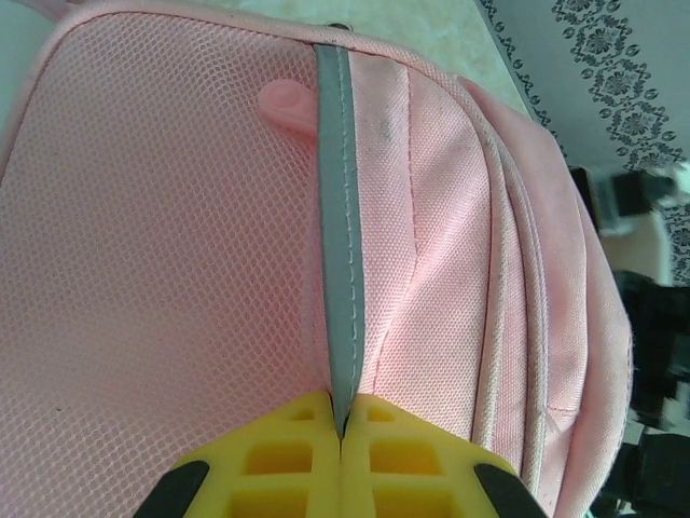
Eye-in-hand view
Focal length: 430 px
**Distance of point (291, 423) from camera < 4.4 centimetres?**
No

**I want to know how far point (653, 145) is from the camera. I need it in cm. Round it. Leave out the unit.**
56

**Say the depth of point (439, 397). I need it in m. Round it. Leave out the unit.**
0.12

